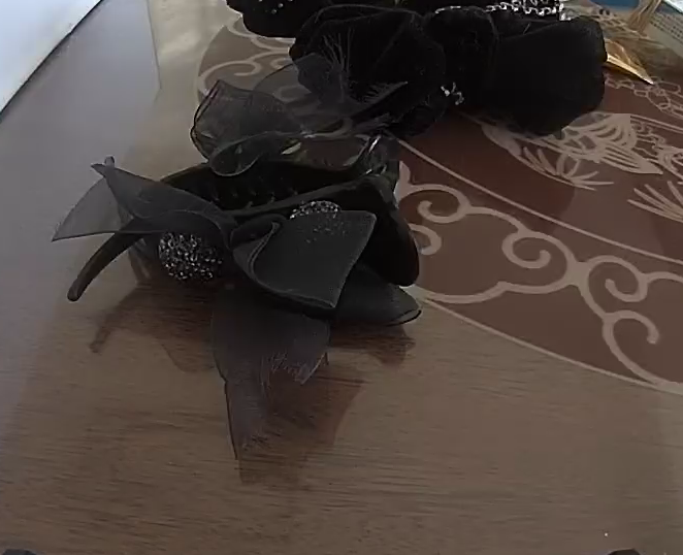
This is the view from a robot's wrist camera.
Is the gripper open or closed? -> It appears to be open.
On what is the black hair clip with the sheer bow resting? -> The hair clip is resting on a brown surface with a wood grain.
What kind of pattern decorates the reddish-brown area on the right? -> It is decorated with pale, curling scrolls and leaf-like motifs.
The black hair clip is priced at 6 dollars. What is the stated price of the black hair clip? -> 6 dollars
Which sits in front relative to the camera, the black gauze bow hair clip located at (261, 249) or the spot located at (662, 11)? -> the black gauze bow hair clip
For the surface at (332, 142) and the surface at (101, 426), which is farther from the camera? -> the surface at (332, 142)
